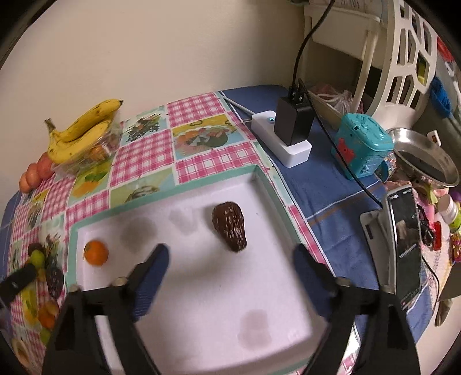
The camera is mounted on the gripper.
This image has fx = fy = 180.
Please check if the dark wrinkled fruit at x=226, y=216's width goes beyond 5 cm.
Nope.
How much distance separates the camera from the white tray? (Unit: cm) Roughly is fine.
The camera's distance to the white tray comes out to 16 cm.
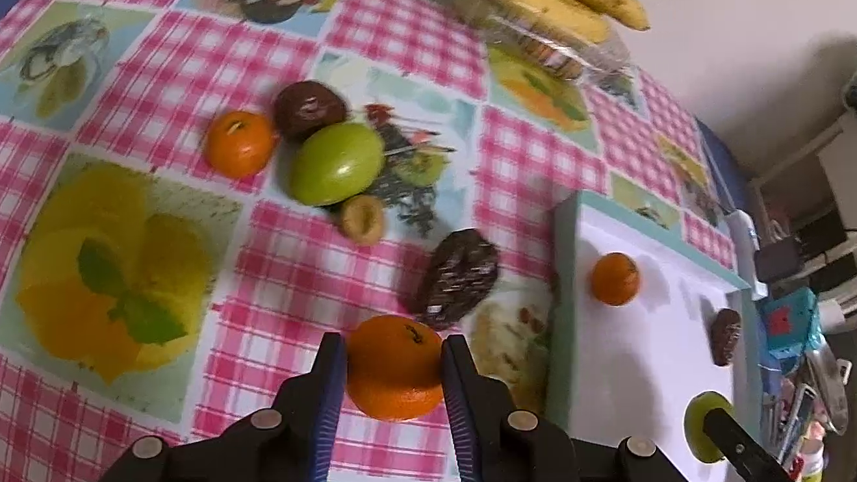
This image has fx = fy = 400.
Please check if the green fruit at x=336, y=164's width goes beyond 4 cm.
Yep.
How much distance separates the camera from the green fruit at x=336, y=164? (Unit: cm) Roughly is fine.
The camera's distance to the green fruit at x=336, y=164 comes out to 19 cm.
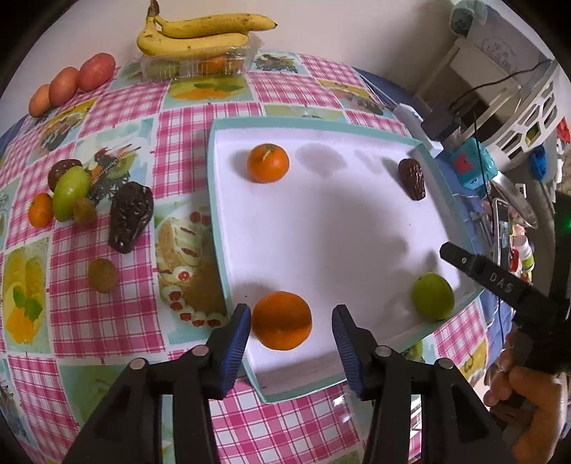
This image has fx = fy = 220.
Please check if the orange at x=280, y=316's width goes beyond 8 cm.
Nope.
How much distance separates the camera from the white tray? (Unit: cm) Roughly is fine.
The camera's distance to the white tray comes out to 19 cm.
